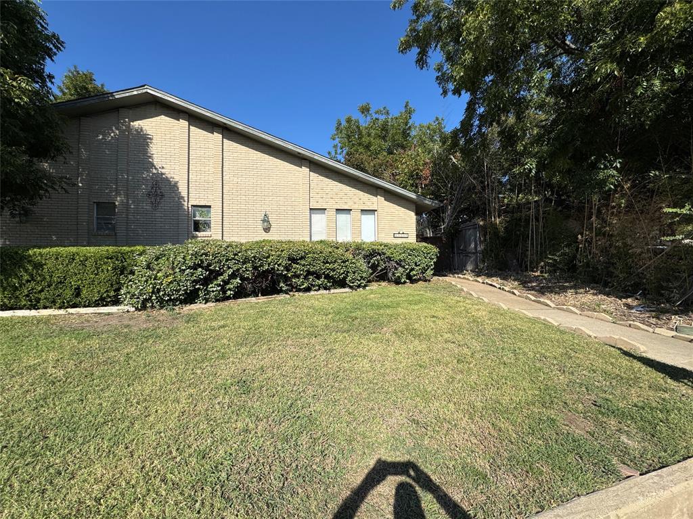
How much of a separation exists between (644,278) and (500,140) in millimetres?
5819

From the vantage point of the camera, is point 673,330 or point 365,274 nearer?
point 673,330

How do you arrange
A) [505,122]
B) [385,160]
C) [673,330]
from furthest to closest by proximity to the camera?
[385,160]
[505,122]
[673,330]

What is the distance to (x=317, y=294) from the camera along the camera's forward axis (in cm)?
752

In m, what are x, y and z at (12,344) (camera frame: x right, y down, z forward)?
(-4.53, 1.16, 4.09)

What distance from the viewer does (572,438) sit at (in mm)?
2404

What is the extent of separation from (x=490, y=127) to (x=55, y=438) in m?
11.5

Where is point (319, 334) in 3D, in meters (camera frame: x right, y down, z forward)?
(-0.41, 1.15, 4.63)

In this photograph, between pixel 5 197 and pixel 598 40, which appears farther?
pixel 5 197

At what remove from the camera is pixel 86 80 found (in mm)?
16344

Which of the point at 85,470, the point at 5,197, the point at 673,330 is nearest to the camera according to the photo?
the point at 85,470

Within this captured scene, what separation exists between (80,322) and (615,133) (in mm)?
11970

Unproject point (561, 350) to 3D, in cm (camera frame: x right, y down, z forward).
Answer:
(296, 126, 416)

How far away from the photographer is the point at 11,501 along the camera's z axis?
68.0 inches

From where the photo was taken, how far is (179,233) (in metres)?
9.95

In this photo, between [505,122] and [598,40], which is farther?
[505,122]

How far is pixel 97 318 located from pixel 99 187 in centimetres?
625

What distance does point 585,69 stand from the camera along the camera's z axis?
6.43m

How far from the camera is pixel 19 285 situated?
5.65 meters

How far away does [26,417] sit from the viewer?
251 cm

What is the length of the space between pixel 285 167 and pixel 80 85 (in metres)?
14.1

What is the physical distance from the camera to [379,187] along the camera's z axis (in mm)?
11727

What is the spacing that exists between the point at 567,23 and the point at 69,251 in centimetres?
1098
